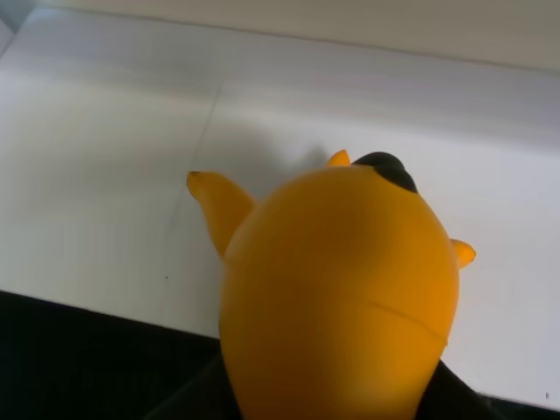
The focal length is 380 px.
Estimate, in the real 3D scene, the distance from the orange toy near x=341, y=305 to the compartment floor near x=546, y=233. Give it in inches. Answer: 6.9 inches
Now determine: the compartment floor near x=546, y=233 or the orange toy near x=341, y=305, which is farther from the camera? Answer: The compartment floor
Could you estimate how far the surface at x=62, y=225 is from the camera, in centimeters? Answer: 21.2 centimeters
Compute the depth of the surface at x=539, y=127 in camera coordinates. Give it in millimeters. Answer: 206 millimeters
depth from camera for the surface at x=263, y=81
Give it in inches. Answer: 9.3 inches
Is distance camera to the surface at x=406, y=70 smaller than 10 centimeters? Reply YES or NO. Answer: NO
